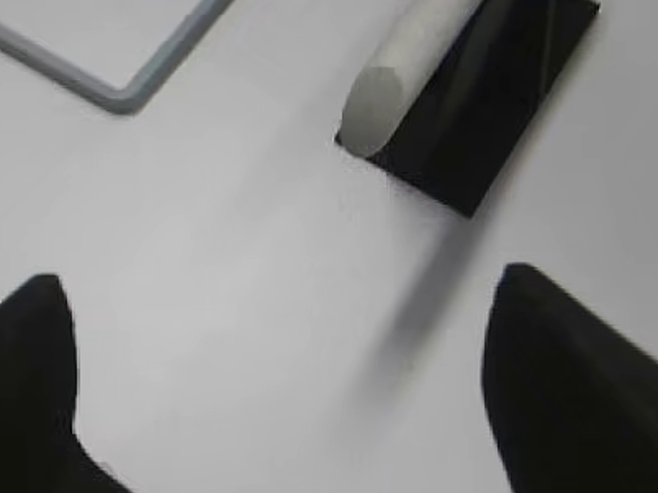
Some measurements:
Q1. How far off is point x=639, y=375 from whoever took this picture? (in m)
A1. 0.091 metres.

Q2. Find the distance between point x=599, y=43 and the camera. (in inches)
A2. Approximately 17.4 inches.

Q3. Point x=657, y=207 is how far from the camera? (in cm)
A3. I'd say 40.3 centimetres.

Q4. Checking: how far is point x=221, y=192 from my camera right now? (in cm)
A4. Around 39.0 centimetres.

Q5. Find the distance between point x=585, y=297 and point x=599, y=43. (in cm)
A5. Roughly 15.1 centimetres in a straight line.

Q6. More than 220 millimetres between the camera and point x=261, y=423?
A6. Yes

